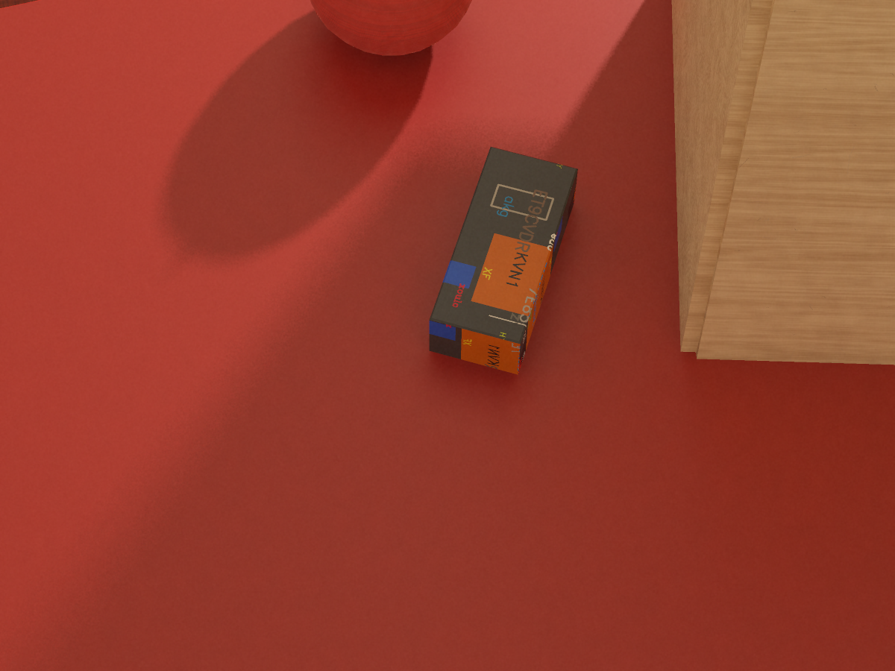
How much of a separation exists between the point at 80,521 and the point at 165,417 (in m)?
0.061

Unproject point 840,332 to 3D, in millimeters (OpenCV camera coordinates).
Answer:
(174, -1, 1009)

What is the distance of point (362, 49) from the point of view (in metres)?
1.090

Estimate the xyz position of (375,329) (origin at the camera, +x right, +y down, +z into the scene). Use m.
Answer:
(-0.033, -0.003, 1.039)

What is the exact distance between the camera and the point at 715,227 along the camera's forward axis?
0.942 metres

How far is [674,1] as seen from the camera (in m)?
1.117

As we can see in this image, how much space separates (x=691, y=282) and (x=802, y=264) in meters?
0.056

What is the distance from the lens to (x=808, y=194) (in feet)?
2.994

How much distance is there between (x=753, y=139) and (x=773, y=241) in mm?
76

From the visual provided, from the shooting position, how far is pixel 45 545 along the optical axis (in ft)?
3.229

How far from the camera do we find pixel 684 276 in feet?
3.372

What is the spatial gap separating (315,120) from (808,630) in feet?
1.116

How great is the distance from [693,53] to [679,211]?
0.267 ft

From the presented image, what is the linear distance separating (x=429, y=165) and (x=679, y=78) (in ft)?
0.412

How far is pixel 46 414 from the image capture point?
1.016 metres

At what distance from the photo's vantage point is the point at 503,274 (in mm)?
1019

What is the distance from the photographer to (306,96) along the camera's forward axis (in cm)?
110.2

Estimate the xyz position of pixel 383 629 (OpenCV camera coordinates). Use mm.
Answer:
(-27, 125, 967)
